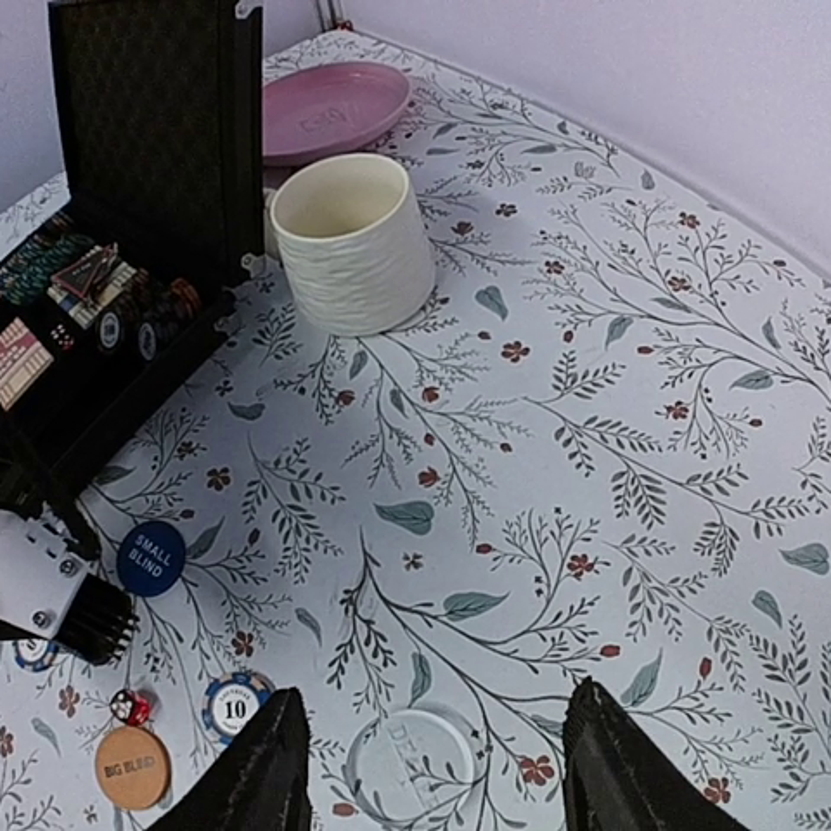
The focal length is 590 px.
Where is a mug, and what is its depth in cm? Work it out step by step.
Pixel: (315, 215)
Edge pixels: (284, 268), (422, 222)
Span in pixels = sqrt((422 - 284)^2 + (268 - 222)^2) = 145 px
Real span: about 9.0 cm
Distance from the camera = focal length * real span / span in pixels = 590 * 9.0 / 145 = 36.6 cm
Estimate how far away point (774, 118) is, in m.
0.35
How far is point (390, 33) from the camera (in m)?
0.68
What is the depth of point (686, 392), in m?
0.34
